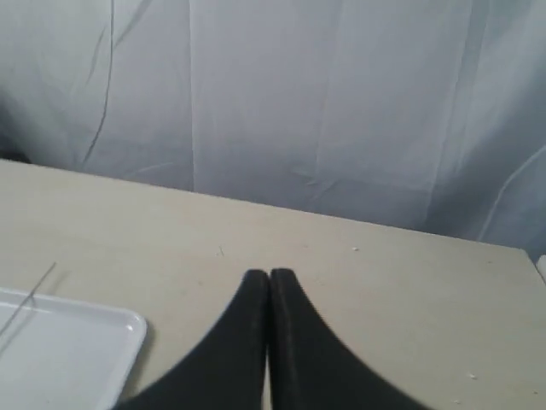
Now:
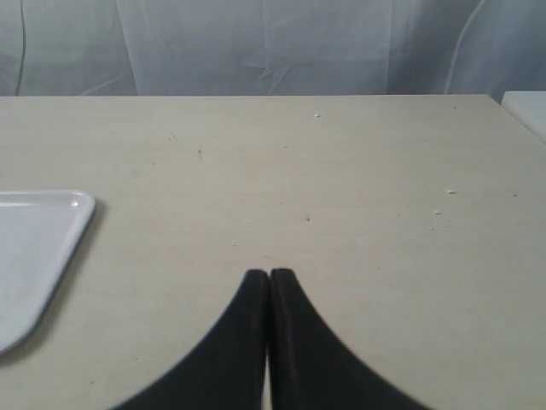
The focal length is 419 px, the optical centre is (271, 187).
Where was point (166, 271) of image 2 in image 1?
out of view
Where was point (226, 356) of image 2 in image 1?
on the gripper
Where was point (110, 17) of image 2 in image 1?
[183, 114]
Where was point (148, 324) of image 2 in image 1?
out of view
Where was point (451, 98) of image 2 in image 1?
[488, 250]
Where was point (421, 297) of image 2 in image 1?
out of view
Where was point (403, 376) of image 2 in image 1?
out of view
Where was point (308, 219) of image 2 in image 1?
hidden
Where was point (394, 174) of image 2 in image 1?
[421, 342]
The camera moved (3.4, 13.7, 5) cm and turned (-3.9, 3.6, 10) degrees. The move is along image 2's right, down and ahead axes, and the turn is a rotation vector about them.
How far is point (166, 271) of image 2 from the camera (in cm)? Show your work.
Same point in image 1: out of view, so can't triangulate
Depth by eye ≈ 36.6 cm
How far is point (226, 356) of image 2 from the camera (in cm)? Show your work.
Same point in image 1: it moves with the camera, so can't triangulate
Depth by eye ≈ 7.4 cm
